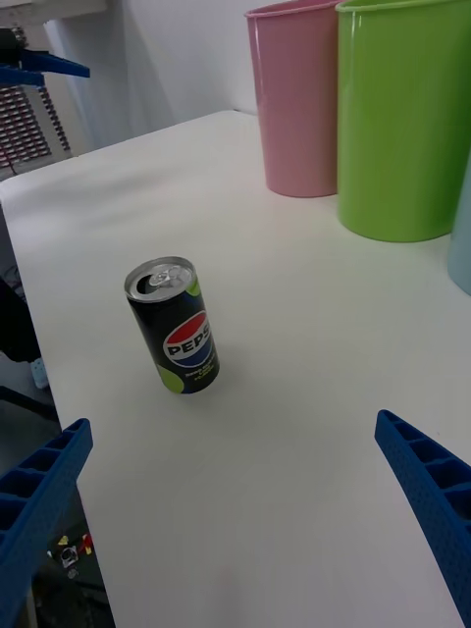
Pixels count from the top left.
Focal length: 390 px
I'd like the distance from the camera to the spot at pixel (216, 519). ~24.1 cm
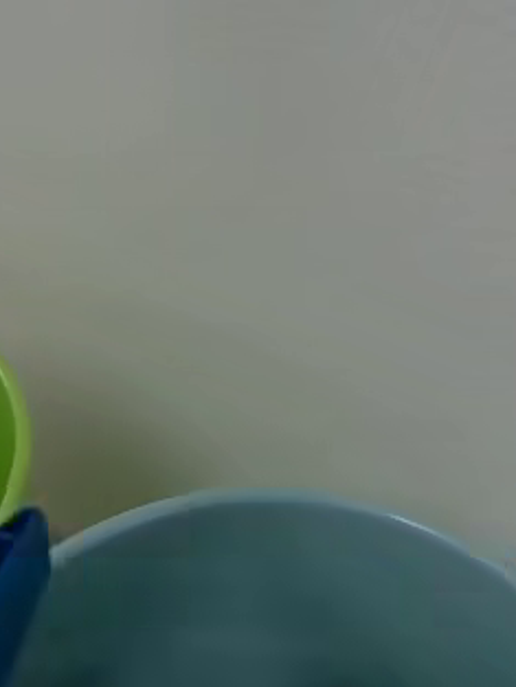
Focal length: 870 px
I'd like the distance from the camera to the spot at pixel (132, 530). ~22.6 cm
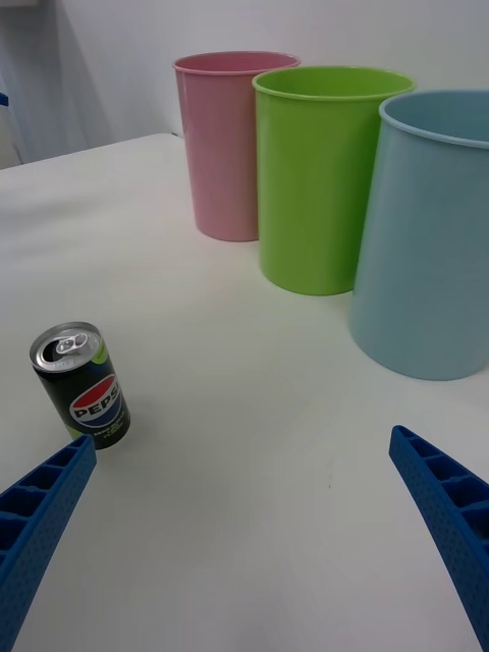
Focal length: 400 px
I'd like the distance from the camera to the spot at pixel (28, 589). ~9.1 cm
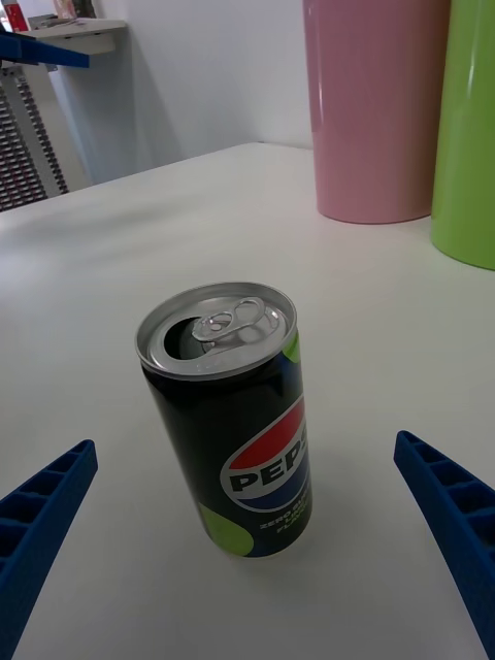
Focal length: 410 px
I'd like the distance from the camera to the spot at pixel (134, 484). ~20.6 cm
